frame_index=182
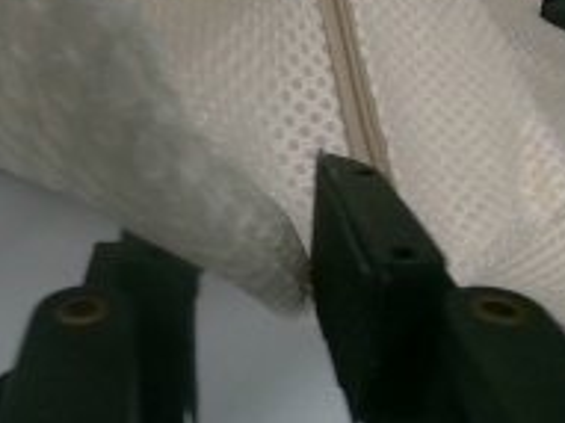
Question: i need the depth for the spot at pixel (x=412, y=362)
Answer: 8.1cm

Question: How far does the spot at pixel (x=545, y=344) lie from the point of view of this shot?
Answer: 7.1cm

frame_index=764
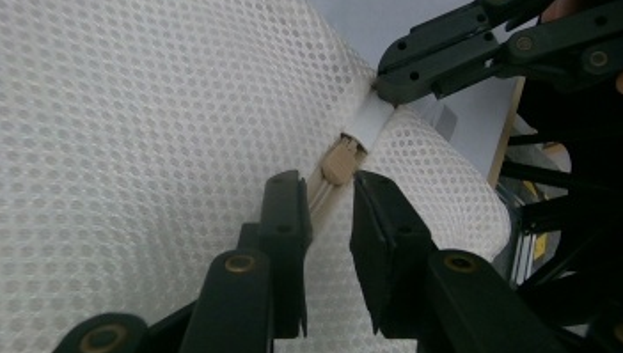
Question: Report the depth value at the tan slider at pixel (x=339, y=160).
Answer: 12.9cm

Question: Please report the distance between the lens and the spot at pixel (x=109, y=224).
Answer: 9.5cm

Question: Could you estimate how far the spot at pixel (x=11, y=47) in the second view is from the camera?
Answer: 9.4cm

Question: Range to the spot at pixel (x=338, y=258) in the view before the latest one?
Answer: 8.9cm

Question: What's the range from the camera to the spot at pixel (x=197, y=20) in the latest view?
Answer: 12.1cm

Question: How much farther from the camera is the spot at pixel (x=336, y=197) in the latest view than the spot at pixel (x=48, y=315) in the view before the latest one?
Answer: 4.7cm

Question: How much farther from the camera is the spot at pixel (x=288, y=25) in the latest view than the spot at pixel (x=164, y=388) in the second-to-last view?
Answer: 5.8cm

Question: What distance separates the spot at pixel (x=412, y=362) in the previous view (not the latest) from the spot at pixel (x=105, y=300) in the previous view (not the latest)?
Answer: 3.8cm

